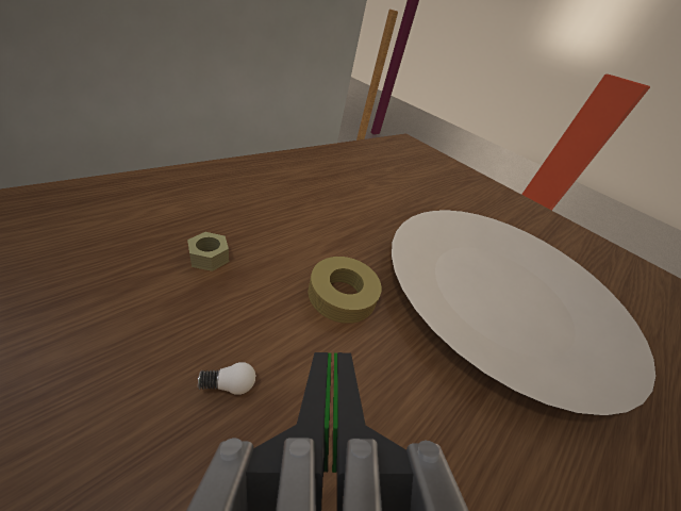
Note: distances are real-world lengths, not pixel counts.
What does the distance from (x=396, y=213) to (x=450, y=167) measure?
26.0 centimetres

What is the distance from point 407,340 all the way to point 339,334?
0.060 m

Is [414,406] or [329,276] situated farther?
[329,276]

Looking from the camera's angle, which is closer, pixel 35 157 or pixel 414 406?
pixel 414 406

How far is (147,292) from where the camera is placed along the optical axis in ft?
0.789

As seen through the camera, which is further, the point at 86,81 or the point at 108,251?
the point at 86,81

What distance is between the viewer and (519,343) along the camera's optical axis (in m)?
0.280

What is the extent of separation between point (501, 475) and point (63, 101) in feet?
2.262

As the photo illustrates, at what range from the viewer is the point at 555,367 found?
0.263m

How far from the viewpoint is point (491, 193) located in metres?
0.547

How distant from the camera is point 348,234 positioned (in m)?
0.357

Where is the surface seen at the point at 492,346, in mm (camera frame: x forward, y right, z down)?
(266, 135, 81)

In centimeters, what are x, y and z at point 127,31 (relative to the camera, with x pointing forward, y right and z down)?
(44.8, -32.1, -33.7)

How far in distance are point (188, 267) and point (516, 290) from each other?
0.346 meters

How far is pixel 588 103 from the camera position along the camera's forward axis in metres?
1.195

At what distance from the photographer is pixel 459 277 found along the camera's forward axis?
335mm

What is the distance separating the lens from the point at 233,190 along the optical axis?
1.232 ft
